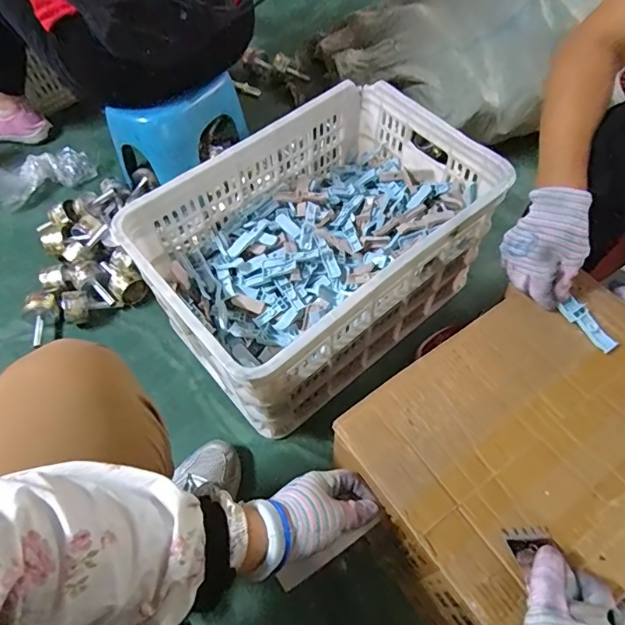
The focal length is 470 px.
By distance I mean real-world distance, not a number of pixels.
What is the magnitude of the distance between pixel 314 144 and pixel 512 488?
70.7 centimetres

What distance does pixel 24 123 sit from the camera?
1250 mm

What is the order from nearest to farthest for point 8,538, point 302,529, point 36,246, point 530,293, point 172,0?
point 8,538, point 302,529, point 530,293, point 172,0, point 36,246

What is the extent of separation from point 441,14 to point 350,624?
132.0 centimetres

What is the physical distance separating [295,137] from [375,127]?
0.18m

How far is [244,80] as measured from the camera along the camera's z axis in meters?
1.44

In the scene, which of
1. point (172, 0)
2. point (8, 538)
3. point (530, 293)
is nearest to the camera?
point (8, 538)

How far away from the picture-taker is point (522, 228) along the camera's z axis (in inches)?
22.30

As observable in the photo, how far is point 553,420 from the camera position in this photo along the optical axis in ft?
1.72

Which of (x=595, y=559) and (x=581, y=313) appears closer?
(x=595, y=559)

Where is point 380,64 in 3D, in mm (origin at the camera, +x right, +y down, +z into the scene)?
(166, -604, 1152)

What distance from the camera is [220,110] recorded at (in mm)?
1056

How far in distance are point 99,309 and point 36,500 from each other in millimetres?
732

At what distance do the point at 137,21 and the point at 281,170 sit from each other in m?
0.35

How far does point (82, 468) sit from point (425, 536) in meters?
0.32

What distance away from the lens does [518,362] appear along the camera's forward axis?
554 mm

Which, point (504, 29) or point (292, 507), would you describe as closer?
point (292, 507)

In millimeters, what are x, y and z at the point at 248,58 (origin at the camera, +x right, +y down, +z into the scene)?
(-188, -746, 1386)

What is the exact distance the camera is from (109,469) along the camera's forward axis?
388mm

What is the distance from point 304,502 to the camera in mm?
453

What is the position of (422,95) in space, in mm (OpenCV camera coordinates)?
(256, -505, 1096)

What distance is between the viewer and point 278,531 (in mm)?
417

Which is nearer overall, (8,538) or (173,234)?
(8,538)
